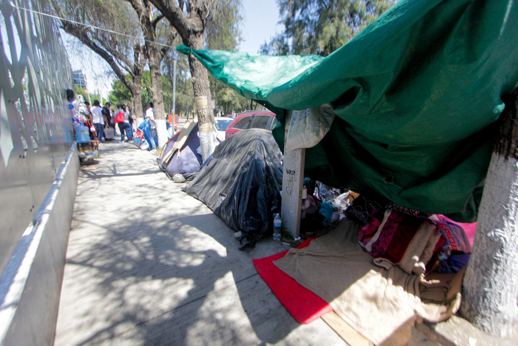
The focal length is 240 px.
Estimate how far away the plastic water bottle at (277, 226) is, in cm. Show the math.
Opposite edges: (277, 213), (277, 240)
Physical size ≈ 37.8 cm
Size in the image = 240 − 213 = 27 px
Distance = focal length × physical size / size in the image = 240 × 37.8 / 27 = 336.0 cm
